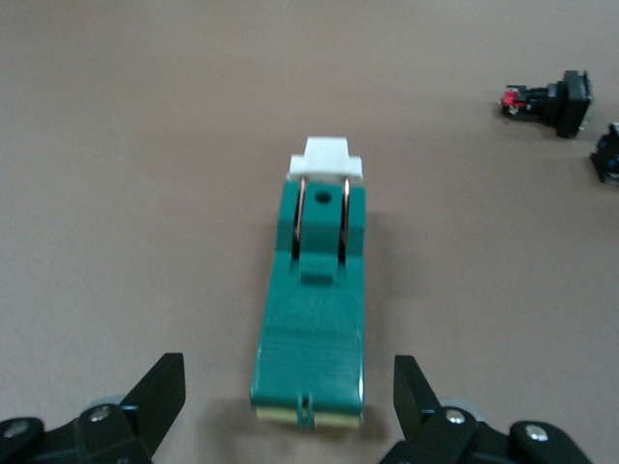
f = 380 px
Find the distance between the load switch seen at (314, 301) and the surface at (474, 197). Give it in metres. -> 0.151 m.
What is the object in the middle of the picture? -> A green and white knife switch
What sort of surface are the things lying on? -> A plain, smooth, beige-grey surface
How far does the load switch seen at (314, 301) lie from the point of view of this shot, in metres? -> 0.164 m.
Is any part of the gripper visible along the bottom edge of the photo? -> Yes, two black gripper fingers show at the bottom corners.
